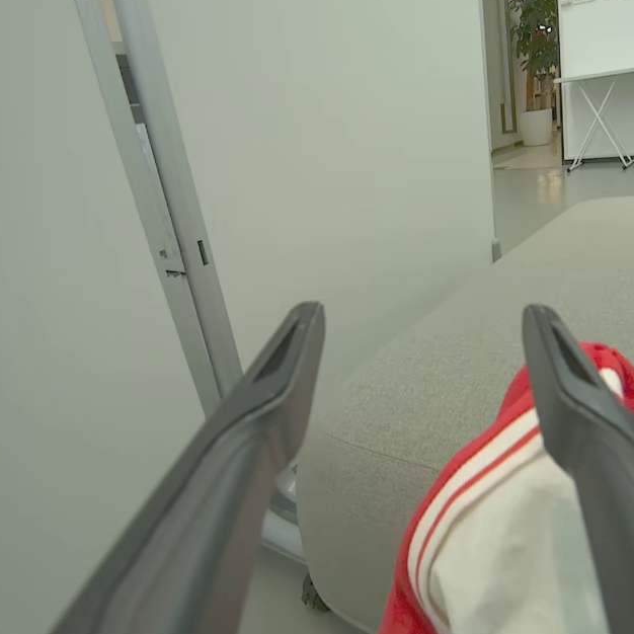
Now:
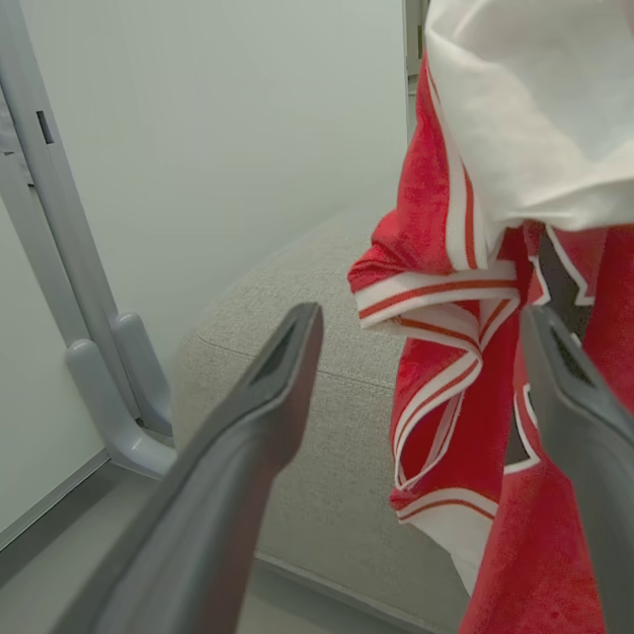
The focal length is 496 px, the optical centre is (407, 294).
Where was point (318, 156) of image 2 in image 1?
[413, 249]
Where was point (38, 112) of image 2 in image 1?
[199, 242]
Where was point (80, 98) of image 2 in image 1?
[227, 226]
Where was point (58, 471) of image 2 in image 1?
hidden
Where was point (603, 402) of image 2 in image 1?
on the gripper
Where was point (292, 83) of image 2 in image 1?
[390, 190]
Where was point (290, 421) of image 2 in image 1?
on the gripper
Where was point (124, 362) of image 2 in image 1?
hidden
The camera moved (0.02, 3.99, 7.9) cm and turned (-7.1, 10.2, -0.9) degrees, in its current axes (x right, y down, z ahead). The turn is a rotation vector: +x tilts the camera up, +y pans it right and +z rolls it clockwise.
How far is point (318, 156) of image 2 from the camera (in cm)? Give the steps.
Match in image 1: (413, 249)
Lens distortion: small
With the camera's turn undone = (413, 249) rotated by (7.1, -10.2, 0.9) degrees = (324, 184)
Parallax in y = 184 - 156 = 28 px
Pixels from centre = 184 - 294 = -110 px
Depth = (focal length × move down - pixels from centre × move ahead) / parallax = (496 × 3.99 - (-110) × 7.9) / 28 = (1979.04 - (-869)) / 28 = 2848.04 / 28 = 101.7 cm
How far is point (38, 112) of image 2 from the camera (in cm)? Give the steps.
Match in image 1: (199, 242)
Lens distortion: too large to triangulate
Depth by eye ≈ 52.4 cm
